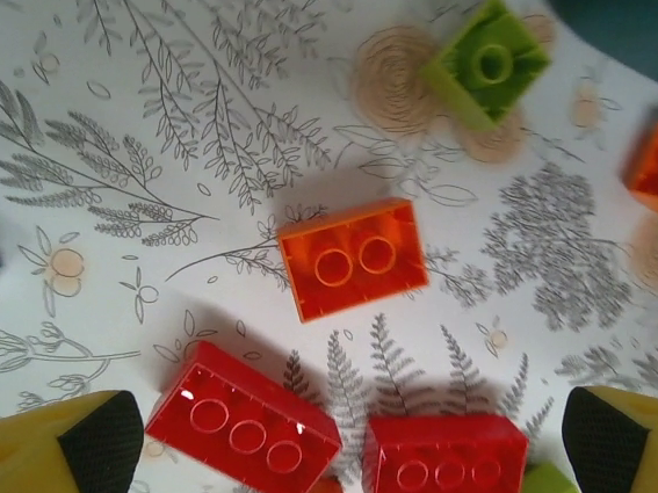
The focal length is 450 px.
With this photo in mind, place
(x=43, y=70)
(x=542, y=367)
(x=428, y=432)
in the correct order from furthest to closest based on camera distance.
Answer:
(x=542, y=367) → (x=428, y=432) → (x=43, y=70)

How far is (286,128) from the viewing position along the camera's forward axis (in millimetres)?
166

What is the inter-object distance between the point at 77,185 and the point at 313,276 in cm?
8.8

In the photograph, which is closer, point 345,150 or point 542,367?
point 345,150

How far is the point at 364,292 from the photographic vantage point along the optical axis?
0.159 m

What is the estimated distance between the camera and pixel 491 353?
0.197 metres

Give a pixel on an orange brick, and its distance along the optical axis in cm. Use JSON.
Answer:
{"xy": [356, 258], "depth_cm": 16.0}

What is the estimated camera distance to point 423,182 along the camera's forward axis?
0.178 meters

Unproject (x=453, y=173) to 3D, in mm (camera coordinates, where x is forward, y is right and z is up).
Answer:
(179, 50, 29)

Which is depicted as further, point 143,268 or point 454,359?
point 454,359

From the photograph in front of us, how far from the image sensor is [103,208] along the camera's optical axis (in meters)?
0.161

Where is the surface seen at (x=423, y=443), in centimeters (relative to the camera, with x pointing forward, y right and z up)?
(17.3, 3.6, -7.6)

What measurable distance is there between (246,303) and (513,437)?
0.121m

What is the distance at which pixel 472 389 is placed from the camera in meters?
0.199

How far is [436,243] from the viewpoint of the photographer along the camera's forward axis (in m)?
0.184

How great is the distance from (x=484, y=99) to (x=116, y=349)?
16.2 centimetres

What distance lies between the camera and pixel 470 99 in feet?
0.498

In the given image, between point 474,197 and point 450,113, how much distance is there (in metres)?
0.035
